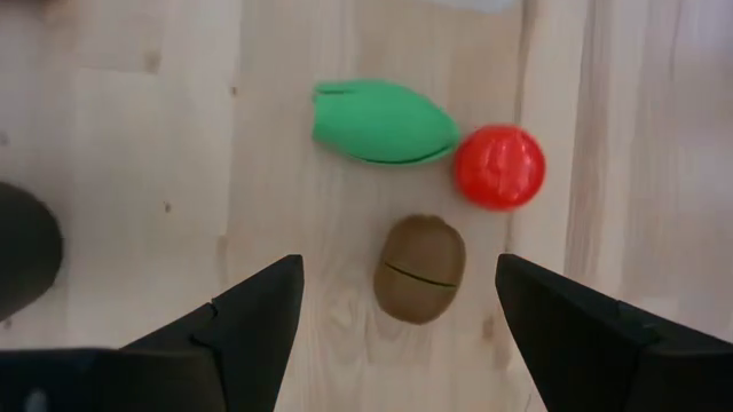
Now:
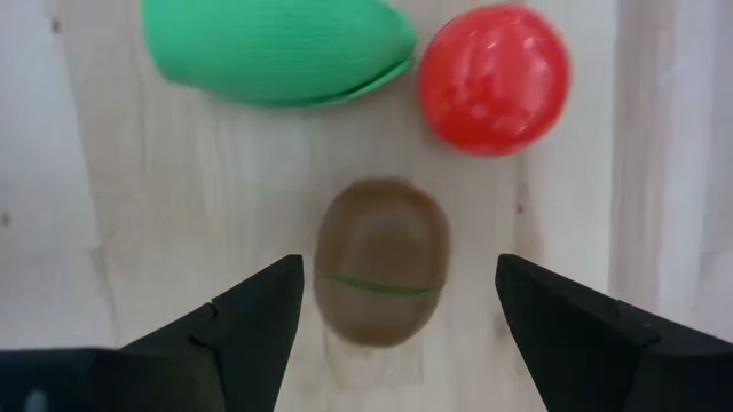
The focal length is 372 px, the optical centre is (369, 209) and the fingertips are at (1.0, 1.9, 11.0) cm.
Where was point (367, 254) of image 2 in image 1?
[416, 255]
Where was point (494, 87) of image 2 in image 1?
[502, 170]
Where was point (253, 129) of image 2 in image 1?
[347, 174]
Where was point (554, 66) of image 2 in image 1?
[537, 163]
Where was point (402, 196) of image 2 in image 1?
[440, 226]
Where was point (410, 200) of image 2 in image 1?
[445, 229]
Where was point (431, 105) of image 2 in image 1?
[462, 175]
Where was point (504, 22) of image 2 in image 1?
[511, 136]
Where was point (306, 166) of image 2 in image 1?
[374, 201]
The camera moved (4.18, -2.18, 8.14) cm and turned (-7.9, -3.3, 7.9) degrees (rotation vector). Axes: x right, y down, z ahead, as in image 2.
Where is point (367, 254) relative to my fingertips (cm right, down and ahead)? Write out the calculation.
Match in image 1: (416, 255)
Lens distortion: small
Without the rotation = (416, 255) rotated by (7.9, 3.3, -7.9) degrees = (440, 195)
Parallax in x = 440 - 367 = 73 px
Pixels from centre = 440 - 369 = 71 px
Depth = (focal length × move right - pixels from centre × move ahead) / parallax = (372 × 4.18 - 71 × 8.14) / 73 = (1554.96 - 577.94) / 73 = 977.02 / 73 = 13.4 cm
Right of the camera = (x - centre x) × depth / focal length = (367 - 369) × 13.4 / 372 = -0.1 cm
Down from the camera = (y - centre y) × depth / focal length = (254 - 209) × 13.4 / 372 = 1.6 cm
Offset = (right, down, depth) - fingertips = (-0.1, 1.6, 13.4) - (1.0, 1.9, 11.0) = (-1.1, -0.3, 2.4) cm
Between the fingers? no
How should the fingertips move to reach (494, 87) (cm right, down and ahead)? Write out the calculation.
Match in image 1: (502, 170)
Lens distortion: small
Without the rotation = (502, 170) rotated by (7.9, 3.3, -7.9) degrees = (520, 95)
Parallax in x = 520 - 494 = 26 px
Pixels from centre = 520 - 369 = 151 px
Depth = (focal length × move right - pixels from centre × move ahead) / parallax = (372 × 4.18 - 151 × 8.14) / 26 = (1554.96 - 1229.14) / 26 = 325.82 / 26 = 12.5 cm
Right of the camera = (x - centre x) × depth / focal length = (494 - 369) × 12.5 / 372 = 4.2 cm
Down from the camera = (y - centre y) × depth / focal length = (87 - 209) × 12.5 / 372 = -4.1 cm
Offset = (right, down, depth) - fingertips = (4.2, -4.1, 12.5) - (1.0, 1.9, 11.0) = (3.2, -6.0, 1.5) cm
Between the fingers? no
